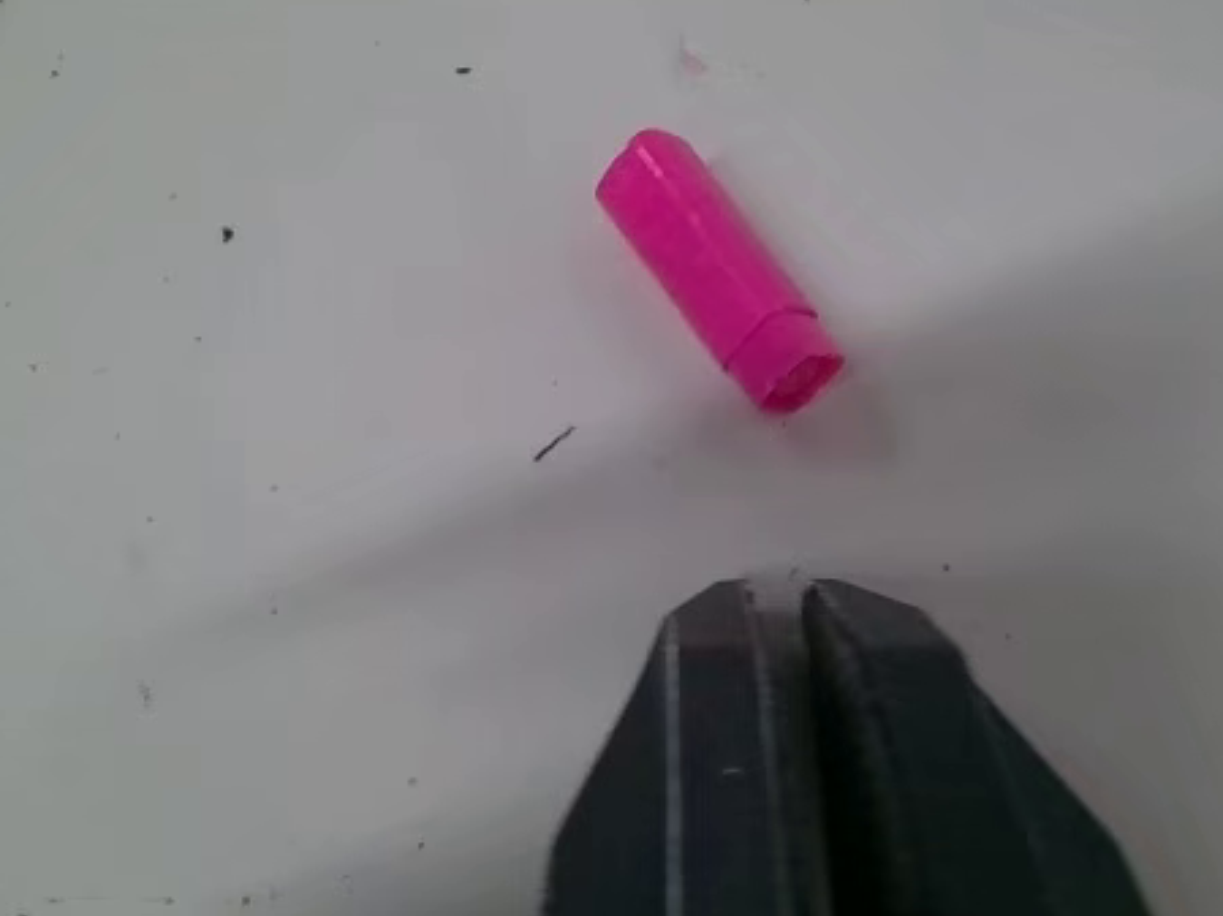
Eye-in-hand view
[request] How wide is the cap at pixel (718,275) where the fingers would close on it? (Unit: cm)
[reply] Somewhere near 1.1 cm.
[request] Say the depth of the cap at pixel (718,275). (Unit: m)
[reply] Roughly 0.104 m from the viewpoint.
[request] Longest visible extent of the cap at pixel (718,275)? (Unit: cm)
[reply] Estimated 3.2 cm.
